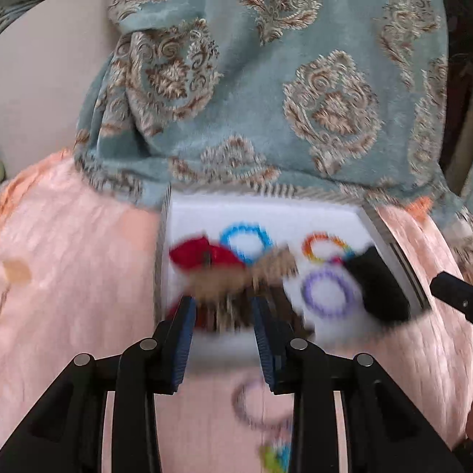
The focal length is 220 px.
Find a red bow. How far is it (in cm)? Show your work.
Position in the image: (202, 254)
Endpoints: (169, 257), (229, 250)
Size in pixels = √((229 - 169)² + (257 - 250)²) = 60 px
True size ≈ 6.5 cm
Depth = focal length × true size / size in pixels = 220 × 6.5 / 60 = 23.8 cm
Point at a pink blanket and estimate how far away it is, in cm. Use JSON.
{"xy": [42, 273], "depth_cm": 20.4}
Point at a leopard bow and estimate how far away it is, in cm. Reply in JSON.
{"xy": [243, 276], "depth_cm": 19.6}
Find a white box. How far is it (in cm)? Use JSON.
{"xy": [261, 215], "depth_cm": 30.6}
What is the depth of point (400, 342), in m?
0.193
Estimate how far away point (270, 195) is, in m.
0.312
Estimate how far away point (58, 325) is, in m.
0.149
